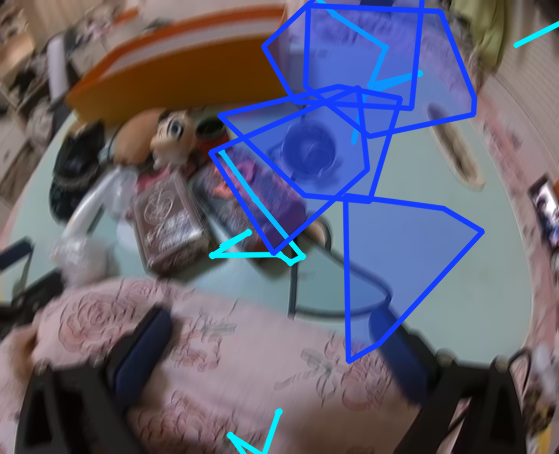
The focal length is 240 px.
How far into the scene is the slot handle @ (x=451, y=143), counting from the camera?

Approximately 6.5 in.

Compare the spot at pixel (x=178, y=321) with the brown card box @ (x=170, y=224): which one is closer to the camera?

The spot at pixel (x=178, y=321).

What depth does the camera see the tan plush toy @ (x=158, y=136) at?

Approximately 5.3 in.

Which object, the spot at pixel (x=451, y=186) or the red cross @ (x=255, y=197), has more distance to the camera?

The spot at pixel (x=451, y=186).

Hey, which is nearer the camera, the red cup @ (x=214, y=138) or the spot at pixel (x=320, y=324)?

The spot at pixel (x=320, y=324).

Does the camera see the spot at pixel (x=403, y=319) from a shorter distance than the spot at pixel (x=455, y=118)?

Yes.

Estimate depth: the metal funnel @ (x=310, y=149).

Approximately 5.3 in.

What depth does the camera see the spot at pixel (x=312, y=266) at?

Approximately 4.9 in.

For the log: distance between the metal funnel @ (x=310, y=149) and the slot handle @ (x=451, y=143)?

Approximately 5.7 in.

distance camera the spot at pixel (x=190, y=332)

Approximately 3.7 in.

